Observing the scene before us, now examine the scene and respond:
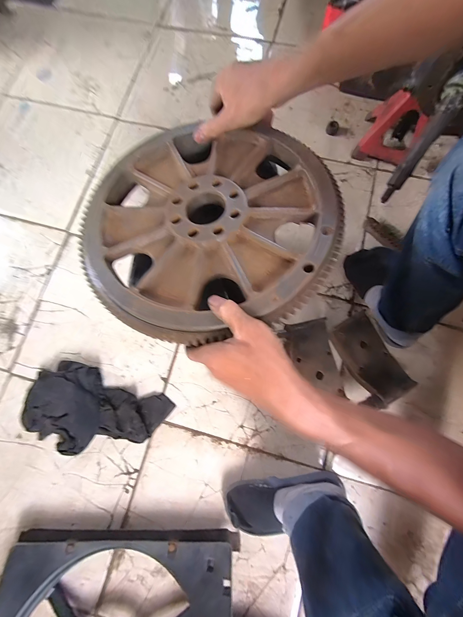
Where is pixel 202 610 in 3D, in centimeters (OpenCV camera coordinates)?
(-5.4, 55.8, 45.9)

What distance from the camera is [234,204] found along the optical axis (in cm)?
29.4

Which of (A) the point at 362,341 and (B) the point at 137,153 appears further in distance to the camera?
(A) the point at 362,341

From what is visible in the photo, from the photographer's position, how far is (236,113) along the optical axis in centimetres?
31.1

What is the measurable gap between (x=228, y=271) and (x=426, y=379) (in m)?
0.59

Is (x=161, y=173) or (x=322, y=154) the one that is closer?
(x=161, y=173)

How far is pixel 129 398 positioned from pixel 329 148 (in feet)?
2.90

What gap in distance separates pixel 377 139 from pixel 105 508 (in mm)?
1141

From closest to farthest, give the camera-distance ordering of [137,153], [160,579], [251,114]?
[251,114] → [137,153] → [160,579]

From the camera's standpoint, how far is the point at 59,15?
811 millimetres

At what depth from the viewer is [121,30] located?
0.83 meters

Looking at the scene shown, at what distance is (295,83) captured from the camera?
277 millimetres

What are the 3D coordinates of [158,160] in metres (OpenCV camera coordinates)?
(-0.099, -0.203, 0.339)

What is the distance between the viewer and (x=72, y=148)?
76.1 cm

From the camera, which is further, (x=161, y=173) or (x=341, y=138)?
(x=341, y=138)

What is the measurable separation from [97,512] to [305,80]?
2.805 ft

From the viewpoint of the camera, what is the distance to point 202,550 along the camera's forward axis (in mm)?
501

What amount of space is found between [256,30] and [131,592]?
6.362 feet

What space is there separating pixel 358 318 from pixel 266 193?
0.44m

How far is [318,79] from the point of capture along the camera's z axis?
0.892 ft

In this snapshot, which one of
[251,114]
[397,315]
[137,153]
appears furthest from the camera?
[397,315]

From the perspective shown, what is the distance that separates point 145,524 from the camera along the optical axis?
55.4 cm

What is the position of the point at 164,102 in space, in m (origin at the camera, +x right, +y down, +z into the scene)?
(-0.209, -0.642, 0.773)
